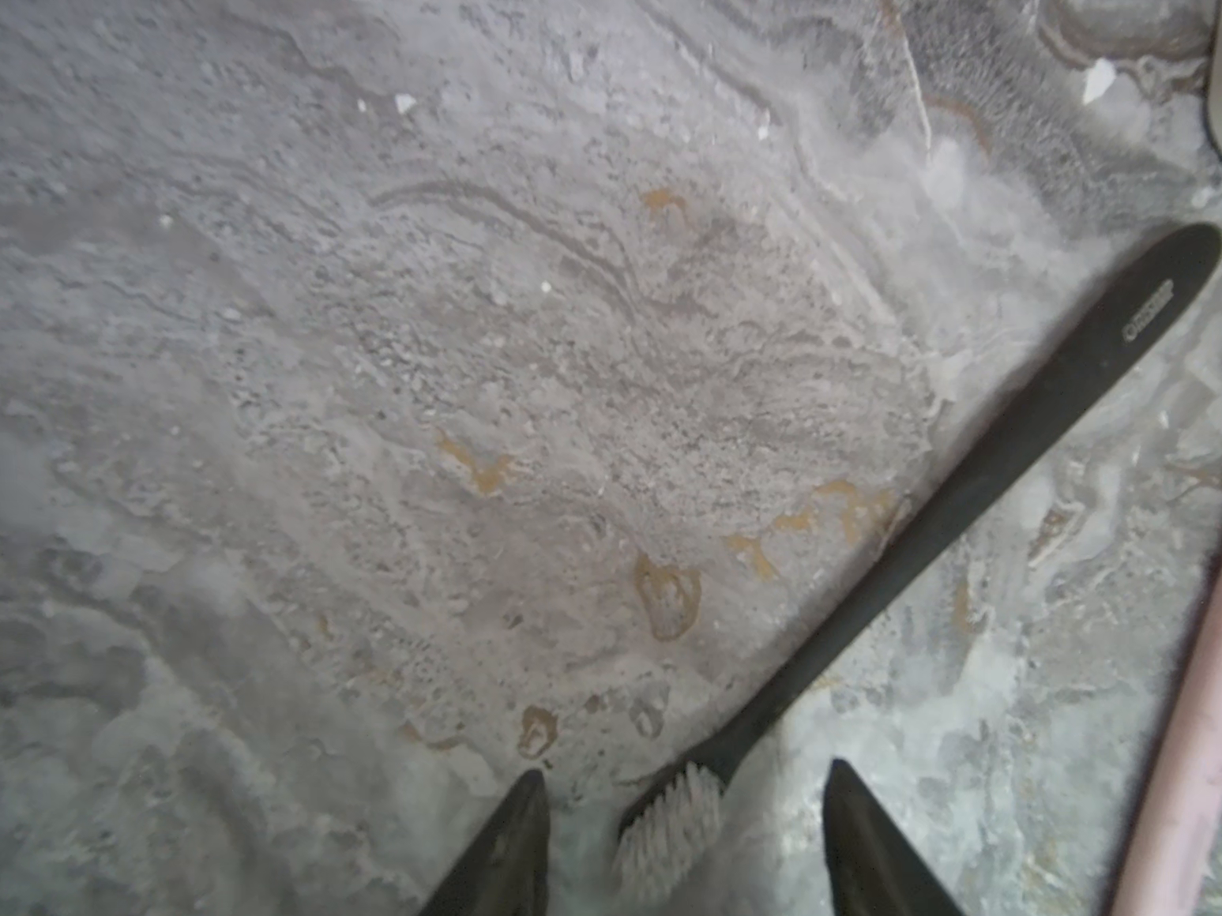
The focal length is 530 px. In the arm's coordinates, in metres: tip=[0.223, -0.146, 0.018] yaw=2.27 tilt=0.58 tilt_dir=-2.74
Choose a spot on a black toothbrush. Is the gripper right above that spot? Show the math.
Black toothbrush: pixel (671, 824)
Where the gripper would land: (686, 785)
Gap right in the picture ≈ -0.004 m
Gap up in the picture ≈ -0.003 m
Picture right, in the arm's axes = (cos(yaw), sin(yaw)) = (cos(2.27), sin(2.27)) = (-0.644, 0.765)
Picture up, in the arm's axes = (-sin(yaw), cos(yaw)) = (-0.765, -0.644)
Move = gap right × picture right + gap up × picture up = -0.004 × (-0.644, 0.765) + (-0.003) × (-0.765, -0.644) = (0.005, -0.001) m
New position = tip + move = (0.223, -0.146) + (0.005, -0.001) = (0.228, -0.147) m
Length of the move = √(0.005² + (-0.001)²) = 0.005 m
Lined up (within 0.02 m)? 0.005 < 0.02, so yes
